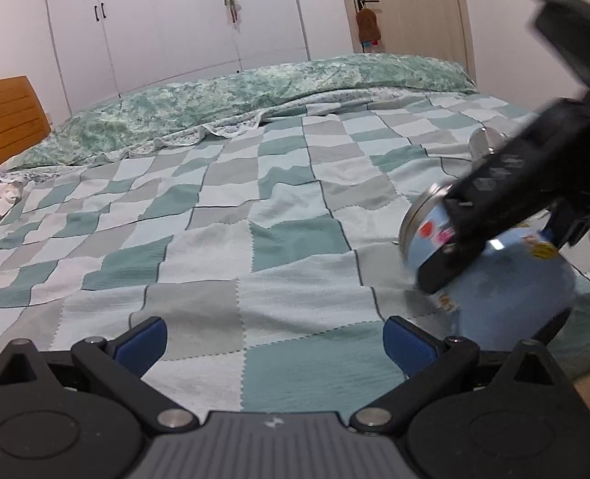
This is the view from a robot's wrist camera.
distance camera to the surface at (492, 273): 0.165 metres
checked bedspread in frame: Yes
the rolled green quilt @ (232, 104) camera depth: 0.979 metres
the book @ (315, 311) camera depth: Can't see any book
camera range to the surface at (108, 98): 1.923 metres
